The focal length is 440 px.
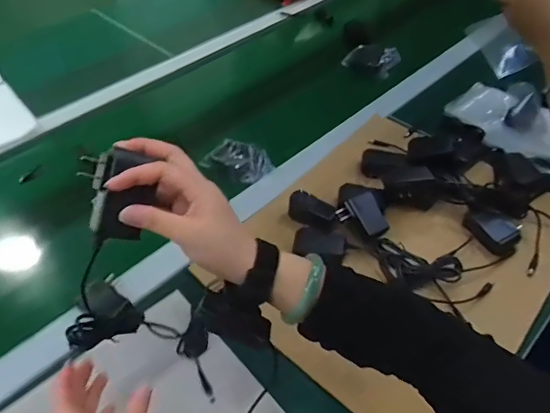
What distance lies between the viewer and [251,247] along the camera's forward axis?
0.379 meters

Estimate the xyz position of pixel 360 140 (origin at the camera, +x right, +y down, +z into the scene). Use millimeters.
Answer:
(155, -119, 802)

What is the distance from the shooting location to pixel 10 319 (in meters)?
0.755

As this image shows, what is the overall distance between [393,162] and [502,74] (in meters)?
0.264

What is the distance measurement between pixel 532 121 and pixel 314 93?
980mm

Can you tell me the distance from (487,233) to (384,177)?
16.9cm

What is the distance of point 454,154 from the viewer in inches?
27.44

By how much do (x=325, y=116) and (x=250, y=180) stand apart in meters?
1.071

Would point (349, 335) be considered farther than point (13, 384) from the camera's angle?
No

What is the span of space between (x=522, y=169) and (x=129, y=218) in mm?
669

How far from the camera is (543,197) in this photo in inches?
27.77

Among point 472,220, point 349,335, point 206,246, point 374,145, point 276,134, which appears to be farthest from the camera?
point 276,134

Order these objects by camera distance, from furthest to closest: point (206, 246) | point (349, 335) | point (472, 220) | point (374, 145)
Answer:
point (374, 145)
point (472, 220)
point (349, 335)
point (206, 246)

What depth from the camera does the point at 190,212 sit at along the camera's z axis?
364 millimetres

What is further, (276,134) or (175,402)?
(276,134)

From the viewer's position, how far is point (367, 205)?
630mm

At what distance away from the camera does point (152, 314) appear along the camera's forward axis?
1.960 ft

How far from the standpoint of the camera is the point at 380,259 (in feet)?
1.999

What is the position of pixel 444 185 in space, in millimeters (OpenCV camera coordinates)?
(255, -31, 665)

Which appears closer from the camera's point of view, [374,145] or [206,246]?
[206,246]

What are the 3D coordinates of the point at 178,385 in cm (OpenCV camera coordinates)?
(-10.7, 19.9, 49.3)

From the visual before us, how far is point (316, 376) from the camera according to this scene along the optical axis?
0.519m

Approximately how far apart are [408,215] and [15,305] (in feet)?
2.236
